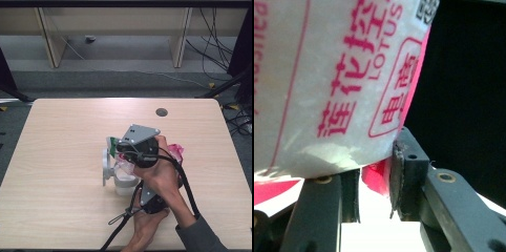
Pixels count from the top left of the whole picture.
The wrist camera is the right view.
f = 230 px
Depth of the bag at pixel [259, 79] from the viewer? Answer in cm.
4.4 centimetres.
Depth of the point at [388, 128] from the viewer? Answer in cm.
7.4 centimetres.
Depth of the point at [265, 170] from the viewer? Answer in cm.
5.7 centimetres.
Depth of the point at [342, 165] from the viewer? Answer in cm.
7.1 centimetres.
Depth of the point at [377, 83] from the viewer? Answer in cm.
6.1 centimetres.
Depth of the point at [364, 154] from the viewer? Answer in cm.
7.4 centimetres.
